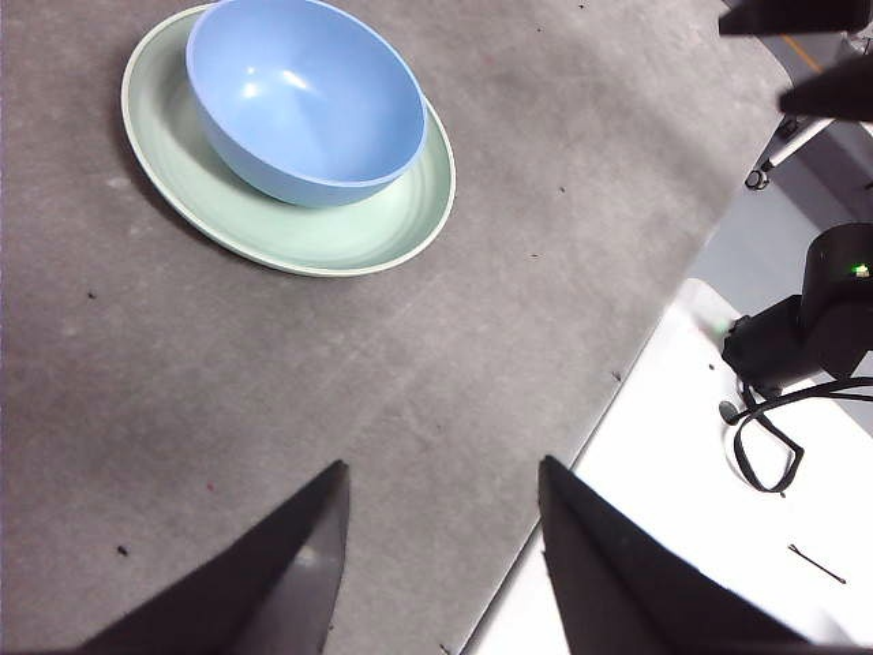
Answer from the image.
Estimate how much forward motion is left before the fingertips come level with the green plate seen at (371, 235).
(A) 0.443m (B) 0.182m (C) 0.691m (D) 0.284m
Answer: D
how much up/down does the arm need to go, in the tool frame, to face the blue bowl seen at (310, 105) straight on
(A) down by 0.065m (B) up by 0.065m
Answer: B
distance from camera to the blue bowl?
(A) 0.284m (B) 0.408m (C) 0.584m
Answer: B
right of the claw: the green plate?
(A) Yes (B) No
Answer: B
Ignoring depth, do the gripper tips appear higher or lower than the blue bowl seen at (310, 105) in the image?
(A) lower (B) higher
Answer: A
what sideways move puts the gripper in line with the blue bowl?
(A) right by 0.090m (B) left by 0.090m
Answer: B
